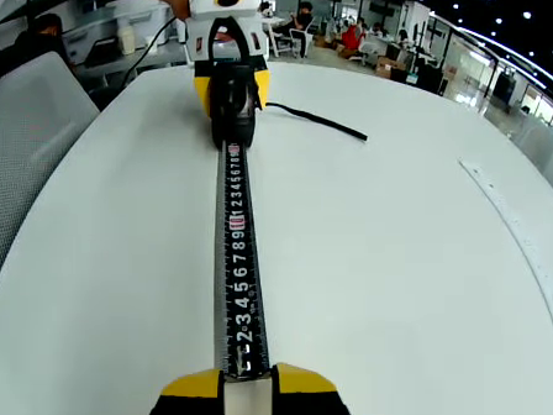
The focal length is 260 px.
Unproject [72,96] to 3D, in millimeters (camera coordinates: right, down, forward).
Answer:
(-323, -199, 304)

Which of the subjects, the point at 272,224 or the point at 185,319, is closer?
the point at 185,319

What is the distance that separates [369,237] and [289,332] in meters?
0.105

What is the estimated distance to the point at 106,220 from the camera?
18.7 centimetres

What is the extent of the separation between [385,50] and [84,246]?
213.57 inches

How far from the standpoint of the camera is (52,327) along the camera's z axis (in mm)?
114

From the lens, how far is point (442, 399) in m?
0.111

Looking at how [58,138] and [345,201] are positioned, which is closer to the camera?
[345,201]

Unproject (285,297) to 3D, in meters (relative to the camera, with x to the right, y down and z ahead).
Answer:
(0.006, 0.056, 0.158)

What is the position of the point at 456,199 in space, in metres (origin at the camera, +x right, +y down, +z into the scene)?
(0.222, -0.018, 0.268)

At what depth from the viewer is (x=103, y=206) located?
0.198 meters

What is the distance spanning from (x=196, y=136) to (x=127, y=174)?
0.310 ft

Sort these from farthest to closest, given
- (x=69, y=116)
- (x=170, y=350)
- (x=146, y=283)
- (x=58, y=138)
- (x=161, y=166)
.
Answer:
1. (x=69, y=116)
2. (x=58, y=138)
3. (x=161, y=166)
4. (x=146, y=283)
5. (x=170, y=350)

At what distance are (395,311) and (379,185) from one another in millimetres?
139

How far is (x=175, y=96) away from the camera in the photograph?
390 mm

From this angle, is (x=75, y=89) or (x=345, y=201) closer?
(x=345, y=201)

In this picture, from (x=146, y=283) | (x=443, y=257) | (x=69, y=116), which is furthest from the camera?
(x=69, y=116)

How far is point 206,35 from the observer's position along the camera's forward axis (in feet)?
0.831

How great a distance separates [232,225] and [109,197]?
0.424 ft

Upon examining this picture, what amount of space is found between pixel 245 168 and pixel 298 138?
0.104 meters

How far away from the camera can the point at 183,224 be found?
0.193 metres

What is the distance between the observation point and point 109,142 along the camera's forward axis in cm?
27.8

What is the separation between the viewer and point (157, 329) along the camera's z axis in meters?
0.131
